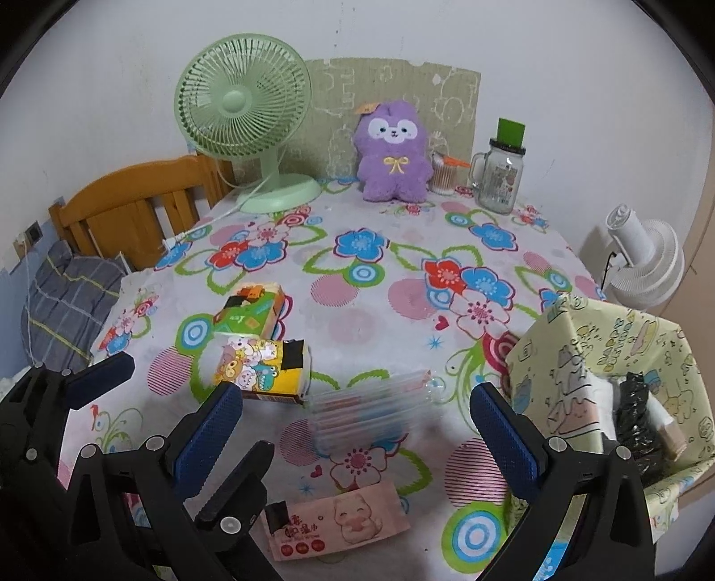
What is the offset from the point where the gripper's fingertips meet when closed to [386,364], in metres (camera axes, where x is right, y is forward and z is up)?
(0.026, 0.104, -0.013)

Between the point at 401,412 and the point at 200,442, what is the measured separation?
0.160 m

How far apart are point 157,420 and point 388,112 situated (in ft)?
1.943

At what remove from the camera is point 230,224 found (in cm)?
43.0

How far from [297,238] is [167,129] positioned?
0.526m

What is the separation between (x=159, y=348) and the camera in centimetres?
24.1

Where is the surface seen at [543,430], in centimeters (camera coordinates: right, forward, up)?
(11.7, 12.9, -7.7)

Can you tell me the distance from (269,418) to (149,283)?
29.2 centimetres

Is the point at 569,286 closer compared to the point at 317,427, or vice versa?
the point at 317,427

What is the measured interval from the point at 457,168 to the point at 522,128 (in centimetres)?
15.8

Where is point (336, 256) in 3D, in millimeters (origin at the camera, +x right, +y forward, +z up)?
(-24, 347, 63)

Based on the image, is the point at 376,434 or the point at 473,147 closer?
the point at 376,434

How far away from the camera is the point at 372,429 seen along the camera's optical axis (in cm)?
19.1

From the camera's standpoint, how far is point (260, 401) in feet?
0.678

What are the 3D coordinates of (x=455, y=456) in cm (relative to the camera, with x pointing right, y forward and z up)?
(7.3, 17.2, -11.0)

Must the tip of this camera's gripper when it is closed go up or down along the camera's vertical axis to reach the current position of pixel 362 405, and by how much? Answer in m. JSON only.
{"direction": "down", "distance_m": 0.040}

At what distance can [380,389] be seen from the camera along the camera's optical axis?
0.215m

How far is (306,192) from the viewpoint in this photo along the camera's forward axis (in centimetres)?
47.3

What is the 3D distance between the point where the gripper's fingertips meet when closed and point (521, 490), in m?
0.089

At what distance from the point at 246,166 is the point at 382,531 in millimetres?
703

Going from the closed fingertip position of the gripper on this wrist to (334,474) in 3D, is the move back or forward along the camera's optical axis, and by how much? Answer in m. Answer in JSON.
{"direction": "forward", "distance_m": 0.037}

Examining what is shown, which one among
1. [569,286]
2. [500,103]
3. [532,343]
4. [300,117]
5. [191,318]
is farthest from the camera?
[500,103]

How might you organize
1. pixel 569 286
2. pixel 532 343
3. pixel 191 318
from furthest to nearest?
pixel 569 286
pixel 191 318
pixel 532 343

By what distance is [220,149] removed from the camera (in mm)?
338

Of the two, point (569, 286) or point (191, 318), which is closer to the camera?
point (191, 318)

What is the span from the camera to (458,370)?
0.740ft

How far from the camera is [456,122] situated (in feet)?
1.517
